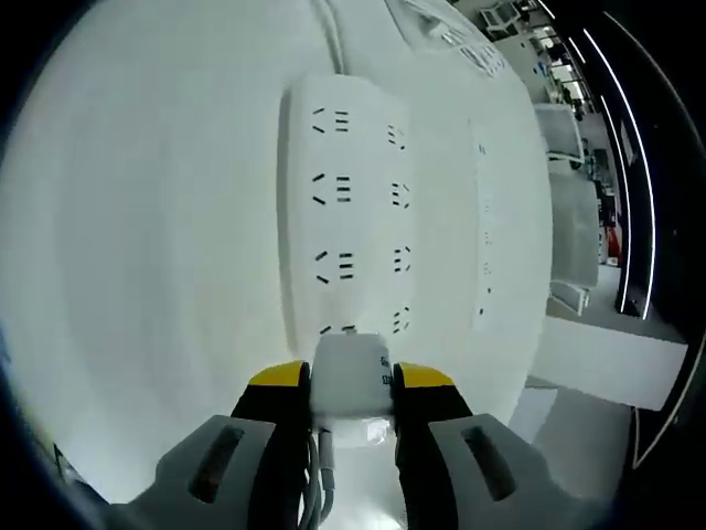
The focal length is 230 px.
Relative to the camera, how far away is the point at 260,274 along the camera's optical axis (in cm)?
13.7

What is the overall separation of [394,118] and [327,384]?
0.548 ft

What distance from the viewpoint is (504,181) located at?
0.301 metres

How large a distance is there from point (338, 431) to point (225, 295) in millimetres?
99

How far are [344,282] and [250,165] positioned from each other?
0.303ft

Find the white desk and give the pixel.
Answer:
[143,221]

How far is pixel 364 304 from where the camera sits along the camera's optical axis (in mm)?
141

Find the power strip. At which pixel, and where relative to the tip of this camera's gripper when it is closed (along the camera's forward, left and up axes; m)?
(344, 210), offset (0.002, 0.015, 0.086)

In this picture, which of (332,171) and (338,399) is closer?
(338,399)

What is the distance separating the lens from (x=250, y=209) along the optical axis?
12.9 cm

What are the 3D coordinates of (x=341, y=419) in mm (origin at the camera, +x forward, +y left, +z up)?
(69, 4, -55)

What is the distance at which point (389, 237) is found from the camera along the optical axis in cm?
14.6

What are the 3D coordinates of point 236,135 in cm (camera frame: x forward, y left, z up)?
(11.7, 7.2, 8.1)

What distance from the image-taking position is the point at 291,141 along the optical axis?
0.419 ft

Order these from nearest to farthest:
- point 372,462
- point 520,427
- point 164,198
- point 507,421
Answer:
1. point 164,198
2. point 372,462
3. point 507,421
4. point 520,427

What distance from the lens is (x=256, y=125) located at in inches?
4.81

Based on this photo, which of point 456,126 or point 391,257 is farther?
point 456,126

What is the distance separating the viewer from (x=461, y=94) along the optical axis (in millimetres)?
233

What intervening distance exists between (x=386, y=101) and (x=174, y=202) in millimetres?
154
